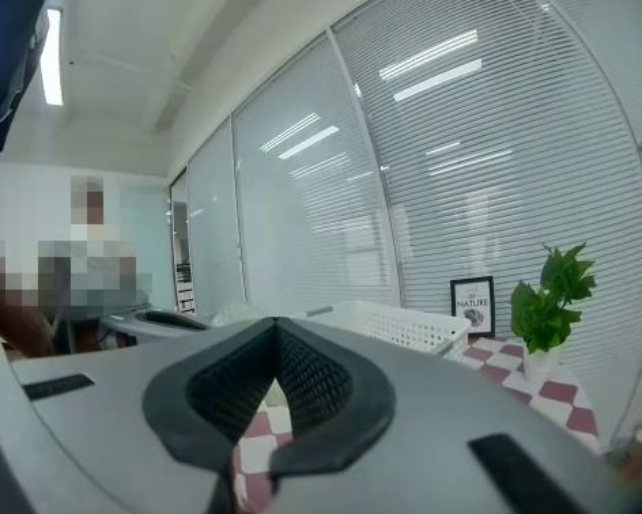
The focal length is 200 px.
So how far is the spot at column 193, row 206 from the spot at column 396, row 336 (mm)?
Somewhere around 2340 mm.
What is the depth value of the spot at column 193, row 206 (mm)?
Estimated at 2001 mm.
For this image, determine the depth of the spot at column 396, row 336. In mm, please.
About 499 mm from the camera.
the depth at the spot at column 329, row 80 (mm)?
Close to 909 mm.
